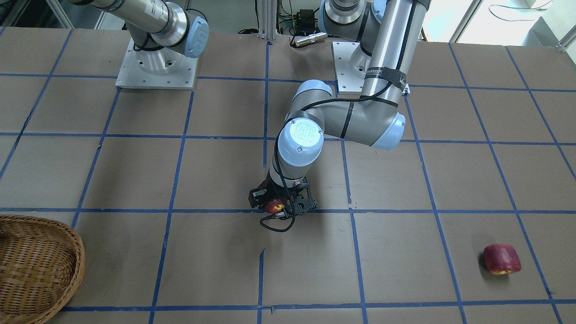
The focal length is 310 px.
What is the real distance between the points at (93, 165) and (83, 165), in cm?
2.7
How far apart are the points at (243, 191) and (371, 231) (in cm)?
36.6
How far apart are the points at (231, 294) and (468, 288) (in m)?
0.581
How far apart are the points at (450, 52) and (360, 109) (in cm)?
85.3
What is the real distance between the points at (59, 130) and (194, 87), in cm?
42.2
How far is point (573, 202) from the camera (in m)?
0.905
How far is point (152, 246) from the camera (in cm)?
79.4
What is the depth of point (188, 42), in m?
0.874
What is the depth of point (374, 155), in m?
0.956
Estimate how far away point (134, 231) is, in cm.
80.7
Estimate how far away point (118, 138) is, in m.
0.943
